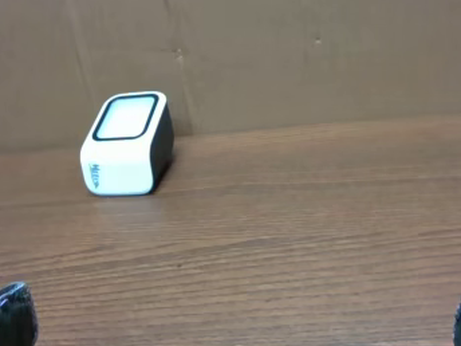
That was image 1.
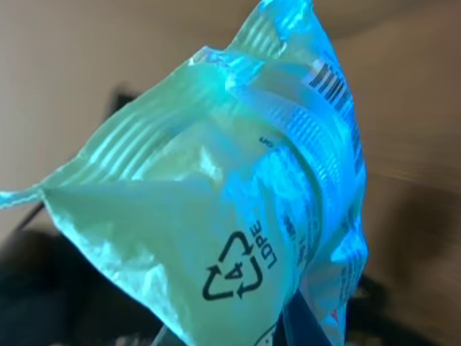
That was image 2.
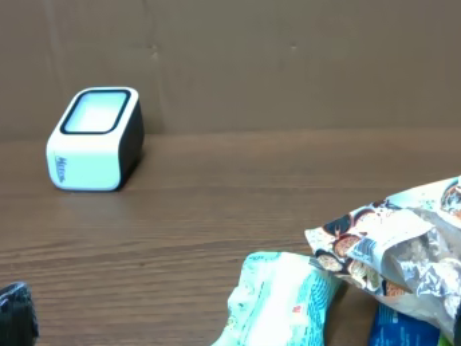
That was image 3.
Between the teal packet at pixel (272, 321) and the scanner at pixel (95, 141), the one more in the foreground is the teal packet.
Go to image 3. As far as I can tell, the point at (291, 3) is 54.7 centimetres from the camera.
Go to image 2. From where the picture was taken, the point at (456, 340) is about 26.6 centimetres away.
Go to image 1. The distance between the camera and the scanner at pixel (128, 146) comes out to 50.3 centimetres.
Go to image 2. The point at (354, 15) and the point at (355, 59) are 5.0 centimetres apart.
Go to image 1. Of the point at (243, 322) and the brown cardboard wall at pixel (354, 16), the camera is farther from the brown cardboard wall at pixel (354, 16).
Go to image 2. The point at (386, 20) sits 42.9 centimetres from the camera.
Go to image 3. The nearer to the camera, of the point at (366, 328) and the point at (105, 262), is the point at (366, 328).
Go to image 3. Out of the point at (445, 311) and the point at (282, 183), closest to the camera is the point at (445, 311).
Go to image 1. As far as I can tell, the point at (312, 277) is 35.7 centimetres from the camera.
